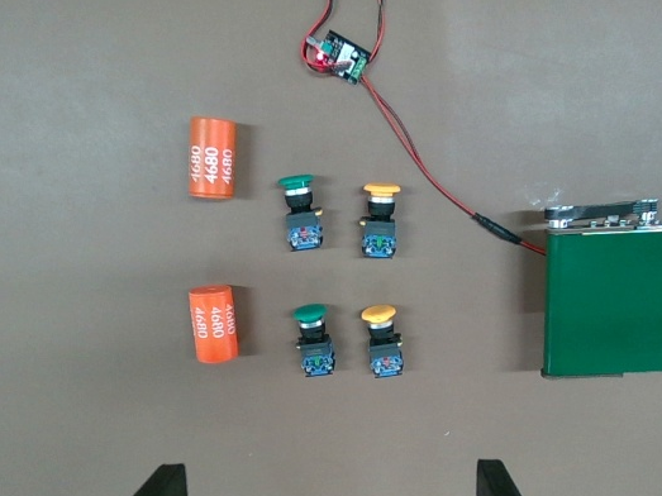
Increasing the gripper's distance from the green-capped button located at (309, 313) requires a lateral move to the right.
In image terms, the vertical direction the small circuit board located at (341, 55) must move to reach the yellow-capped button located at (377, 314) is down.
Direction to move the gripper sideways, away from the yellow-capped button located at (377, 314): left.
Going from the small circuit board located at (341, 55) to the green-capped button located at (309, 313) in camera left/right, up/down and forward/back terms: 3.8 cm to the left, 26.6 cm down and 5.0 cm forward.
